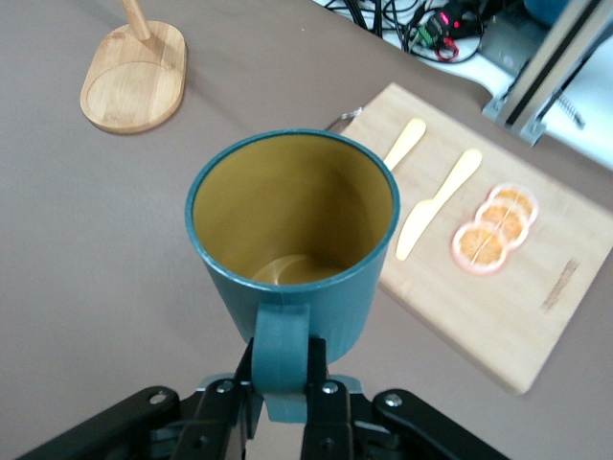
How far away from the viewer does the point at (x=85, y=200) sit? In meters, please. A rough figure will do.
0.45 meters

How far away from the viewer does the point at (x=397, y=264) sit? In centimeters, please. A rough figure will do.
40 centimeters

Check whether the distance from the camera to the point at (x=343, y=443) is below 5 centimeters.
no

